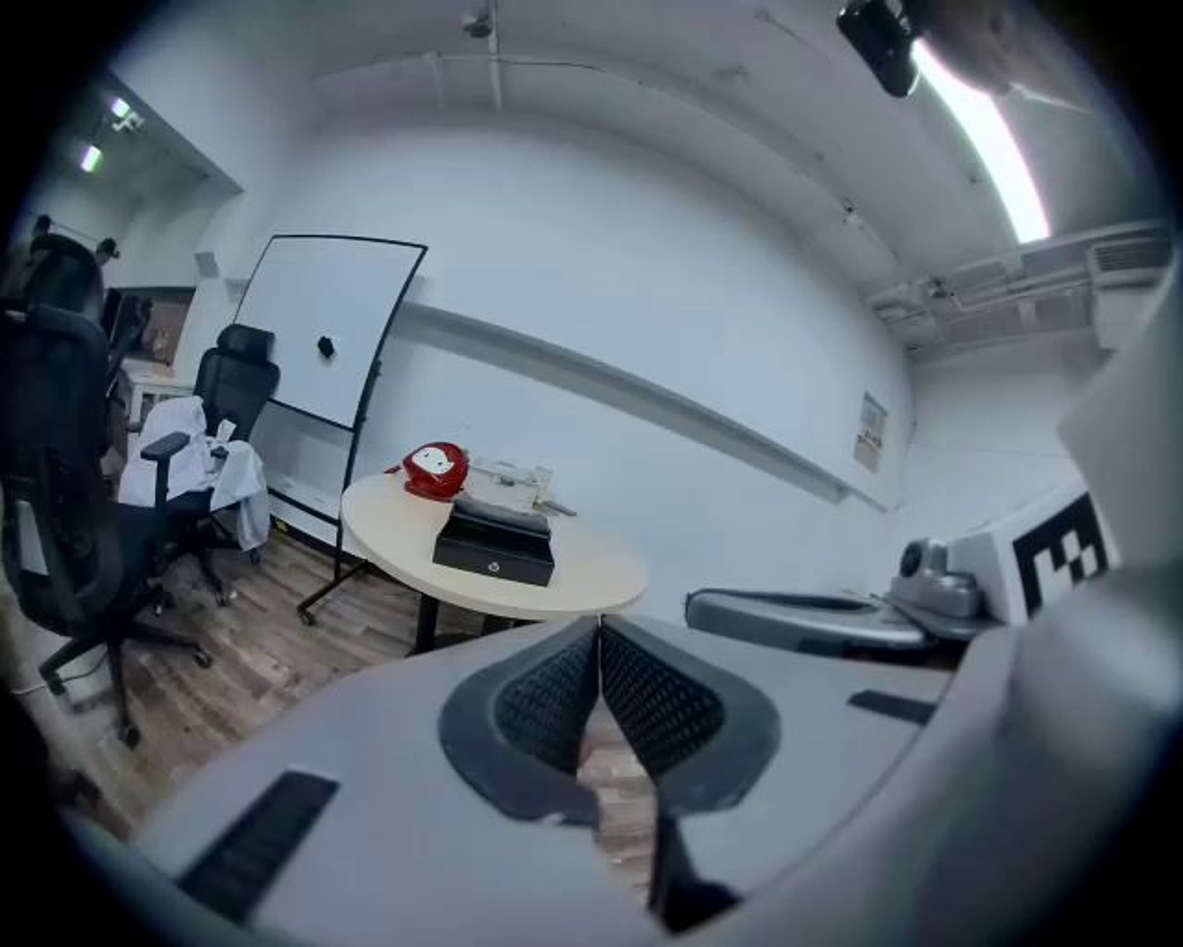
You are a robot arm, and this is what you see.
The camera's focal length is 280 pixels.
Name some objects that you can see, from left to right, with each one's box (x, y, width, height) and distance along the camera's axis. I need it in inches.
- red bag: [403, 442, 67, 59]; 32.9 in
- black box: [433, 494, 122, 92]; 22.4 in

